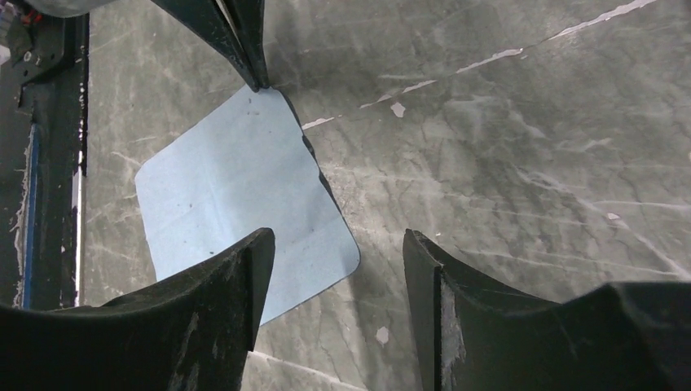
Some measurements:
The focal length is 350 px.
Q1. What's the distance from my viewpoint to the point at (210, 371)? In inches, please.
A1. ~3.2 inches

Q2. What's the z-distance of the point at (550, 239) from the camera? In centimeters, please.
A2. ~14.8 centimeters

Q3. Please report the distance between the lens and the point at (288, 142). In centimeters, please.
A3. ~20.8 centimeters

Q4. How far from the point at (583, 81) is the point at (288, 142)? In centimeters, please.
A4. ~15.0 centimeters

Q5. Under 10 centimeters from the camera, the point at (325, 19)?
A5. nope

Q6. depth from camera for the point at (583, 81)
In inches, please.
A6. ~6.0 inches

